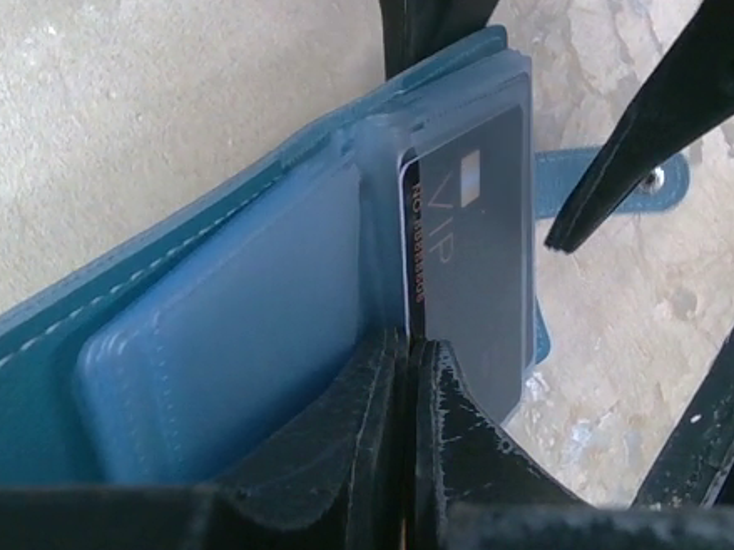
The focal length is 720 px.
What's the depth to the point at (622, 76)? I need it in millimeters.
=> 263
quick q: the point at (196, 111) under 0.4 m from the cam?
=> yes
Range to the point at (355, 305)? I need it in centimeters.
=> 13.4
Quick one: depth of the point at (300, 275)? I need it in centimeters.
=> 11.6
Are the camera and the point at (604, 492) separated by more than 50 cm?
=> no
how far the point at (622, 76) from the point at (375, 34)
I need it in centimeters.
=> 10.2
